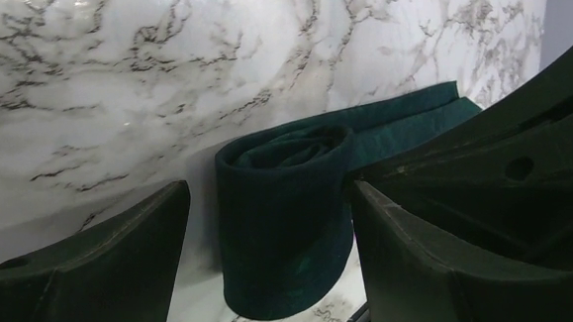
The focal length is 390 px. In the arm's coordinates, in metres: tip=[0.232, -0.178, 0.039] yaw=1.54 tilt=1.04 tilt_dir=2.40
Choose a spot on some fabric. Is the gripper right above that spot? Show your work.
Fabric: pixel (286, 231)
Going straight down, the gripper lands at: (267, 190)
Offset right in the picture ≈ 0.000 m
Offset up in the picture ≈ -0.014 m
Picture right, in the arm's axes = (cos(yaw), sin(yaw)) = (cos(1.54), sin(1.54)) = (0.031, 1.000)
Picture up, in the arm's axes = (-sin(yaw), cos(yaw)) = (-1.000, 0.031)
Move = offset right × picture right + offset up × picture up = 0.000 × (0.031, 1.000) + (-0.014) × (-1.000, 0.031) = (0.014, 0.000) m
Goal = tip + move = (0.232, -0.178) + (0.014, 0.000) = (0.246, -0.178) m
Distance to move = √(0.014² + 0.000²) = 0.014 m
Lined up (within 0.02 m)? 0.014 < 0.02, so yes
